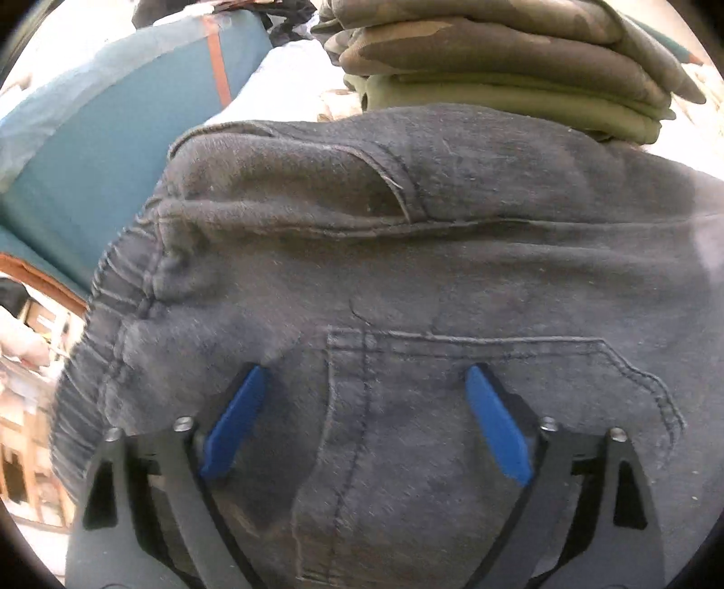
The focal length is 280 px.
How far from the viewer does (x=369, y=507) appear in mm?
81

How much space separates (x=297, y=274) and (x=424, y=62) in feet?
0.375

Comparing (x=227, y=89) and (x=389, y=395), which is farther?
(x=227, y=89)

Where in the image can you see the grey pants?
(407, 253)

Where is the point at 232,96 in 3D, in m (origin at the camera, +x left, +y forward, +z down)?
(0.228, 0.360, -0.341)

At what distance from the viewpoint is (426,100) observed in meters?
0.121

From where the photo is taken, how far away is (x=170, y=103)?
20.8cm

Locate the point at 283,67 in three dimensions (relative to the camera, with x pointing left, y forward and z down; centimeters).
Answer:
(13.5, 34.4, -37.8)

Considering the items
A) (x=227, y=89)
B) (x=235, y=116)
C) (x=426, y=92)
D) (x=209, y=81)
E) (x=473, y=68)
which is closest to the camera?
(x=473, y=68)

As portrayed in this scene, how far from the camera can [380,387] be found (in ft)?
0.325

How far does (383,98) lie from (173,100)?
0.277 metres

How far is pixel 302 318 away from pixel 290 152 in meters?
0.062

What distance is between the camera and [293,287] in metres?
0.108

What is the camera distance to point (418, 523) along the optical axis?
0.077 m

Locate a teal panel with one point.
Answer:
(113, 149)

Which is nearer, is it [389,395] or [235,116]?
[389,395]

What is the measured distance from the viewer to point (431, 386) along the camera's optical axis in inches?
3.89

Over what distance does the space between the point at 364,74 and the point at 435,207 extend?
0.276 feet

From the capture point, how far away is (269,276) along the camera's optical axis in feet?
0.356
